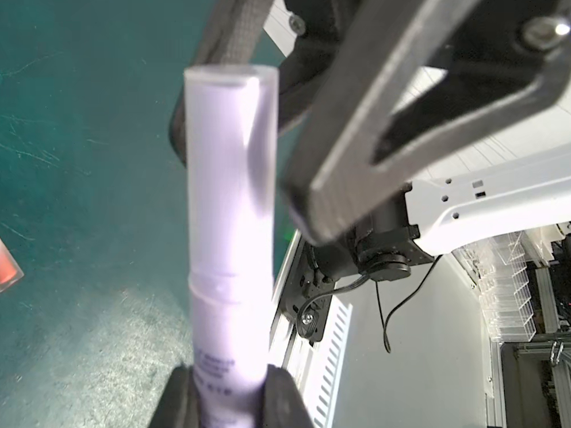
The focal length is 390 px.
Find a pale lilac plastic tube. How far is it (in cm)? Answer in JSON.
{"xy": [228, 92], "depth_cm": 6.6}
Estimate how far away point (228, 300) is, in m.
0.076
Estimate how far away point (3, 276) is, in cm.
26.8
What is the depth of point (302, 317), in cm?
43.4
